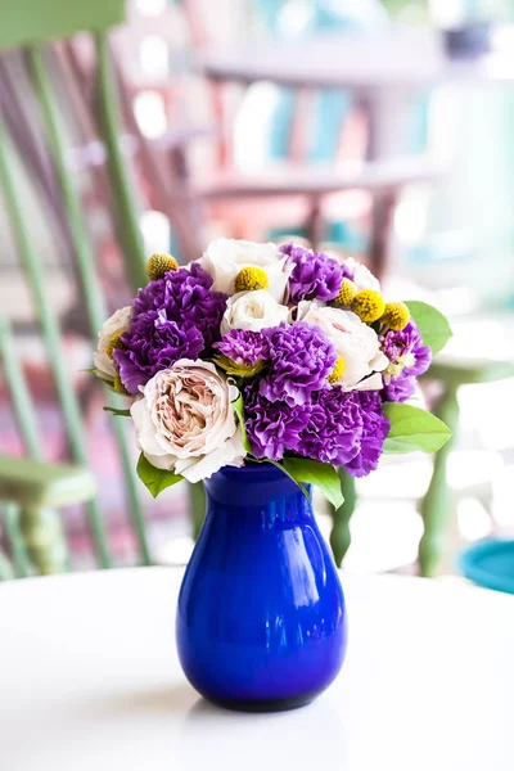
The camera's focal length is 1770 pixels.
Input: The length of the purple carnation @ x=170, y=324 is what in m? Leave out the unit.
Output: 0.10
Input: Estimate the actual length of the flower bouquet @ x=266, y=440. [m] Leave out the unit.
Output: 0.34
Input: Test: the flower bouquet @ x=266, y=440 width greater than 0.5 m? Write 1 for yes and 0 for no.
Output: 0
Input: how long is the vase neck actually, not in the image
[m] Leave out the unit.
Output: 0.08
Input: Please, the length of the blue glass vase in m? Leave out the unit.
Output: 0.19
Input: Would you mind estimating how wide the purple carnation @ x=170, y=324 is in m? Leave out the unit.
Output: 0.06
